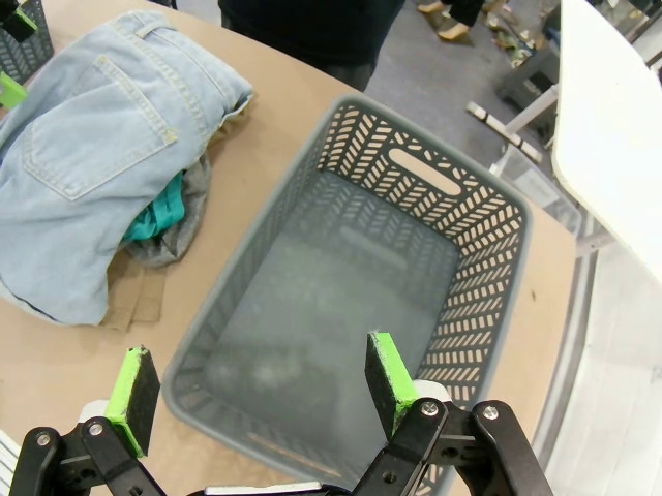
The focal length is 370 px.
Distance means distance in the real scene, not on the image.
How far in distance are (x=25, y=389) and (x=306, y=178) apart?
1.252 feet

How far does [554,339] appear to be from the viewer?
0.447m

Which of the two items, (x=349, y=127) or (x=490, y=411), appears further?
(x=349, y=127)

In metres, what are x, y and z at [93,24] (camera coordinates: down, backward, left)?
(-0.364, -0.420, 0.372)

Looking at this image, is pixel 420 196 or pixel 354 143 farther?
pixel 420 196

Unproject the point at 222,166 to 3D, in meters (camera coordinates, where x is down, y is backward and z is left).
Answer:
(-0.101, -0.403, 0.122)

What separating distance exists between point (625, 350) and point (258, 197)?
163.8cm

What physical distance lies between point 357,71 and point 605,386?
1549mm

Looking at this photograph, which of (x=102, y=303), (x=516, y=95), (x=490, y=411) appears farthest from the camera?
(x=516, y=95)

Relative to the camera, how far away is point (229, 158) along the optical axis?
0.409 m

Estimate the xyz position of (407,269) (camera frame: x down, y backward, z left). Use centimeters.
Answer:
(1.4, -41.8, -8.5)

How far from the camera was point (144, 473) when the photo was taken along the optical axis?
6.9 centimetres

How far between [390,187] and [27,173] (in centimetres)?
36.5

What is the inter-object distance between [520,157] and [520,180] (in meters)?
0.114

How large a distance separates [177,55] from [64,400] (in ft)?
1.187

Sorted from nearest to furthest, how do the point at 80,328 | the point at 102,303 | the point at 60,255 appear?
1. the point at 60,255
2. the point at 102,303
3. the point at 80,328

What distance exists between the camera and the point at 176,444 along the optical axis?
31.2 centimetres

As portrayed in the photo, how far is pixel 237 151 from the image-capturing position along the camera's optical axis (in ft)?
1.356

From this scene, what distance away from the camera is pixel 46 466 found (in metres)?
0.063

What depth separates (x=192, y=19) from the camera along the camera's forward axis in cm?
45.8

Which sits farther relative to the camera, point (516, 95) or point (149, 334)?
point (516, 95)

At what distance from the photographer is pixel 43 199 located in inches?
9.51

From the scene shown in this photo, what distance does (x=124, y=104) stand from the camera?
27.6 centimetres
